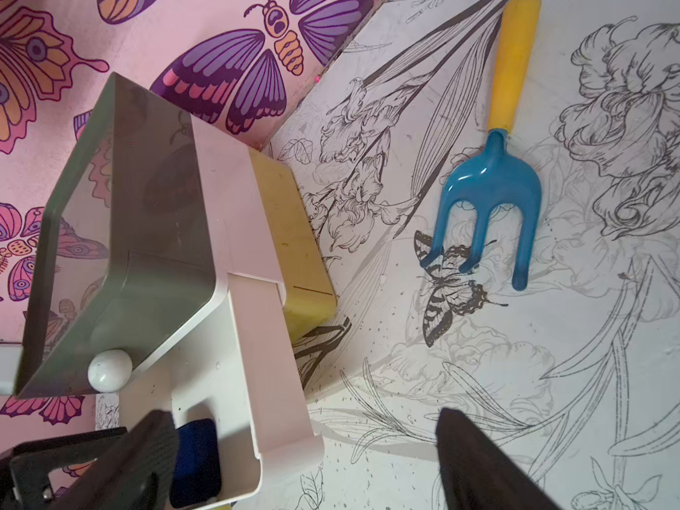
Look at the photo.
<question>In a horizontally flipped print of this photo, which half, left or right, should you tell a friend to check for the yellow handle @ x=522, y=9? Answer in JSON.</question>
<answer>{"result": "left"}</answer>
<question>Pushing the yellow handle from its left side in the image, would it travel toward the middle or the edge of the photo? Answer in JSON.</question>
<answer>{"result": "the edge"}</answer>
